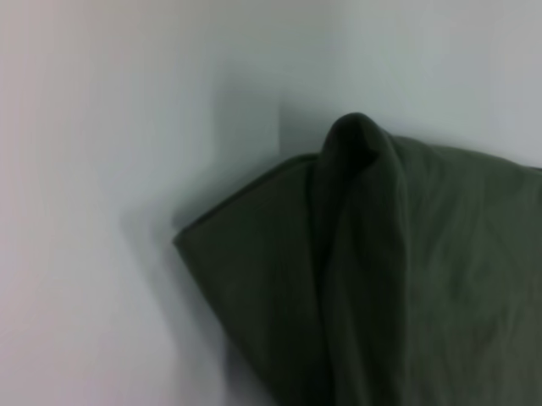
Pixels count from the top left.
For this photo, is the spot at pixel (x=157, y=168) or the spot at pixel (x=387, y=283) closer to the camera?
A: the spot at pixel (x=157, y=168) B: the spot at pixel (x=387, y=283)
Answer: A
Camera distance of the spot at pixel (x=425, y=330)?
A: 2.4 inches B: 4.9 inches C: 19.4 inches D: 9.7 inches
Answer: D
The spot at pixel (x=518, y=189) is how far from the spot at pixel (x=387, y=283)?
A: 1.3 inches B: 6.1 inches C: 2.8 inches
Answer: B
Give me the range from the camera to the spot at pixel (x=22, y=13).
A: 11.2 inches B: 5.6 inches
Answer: B
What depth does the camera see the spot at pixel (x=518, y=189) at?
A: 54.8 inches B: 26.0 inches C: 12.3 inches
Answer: C
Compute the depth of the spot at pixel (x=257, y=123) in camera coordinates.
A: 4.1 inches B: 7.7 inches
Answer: B
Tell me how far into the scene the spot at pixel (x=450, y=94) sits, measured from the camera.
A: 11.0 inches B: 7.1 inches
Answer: A
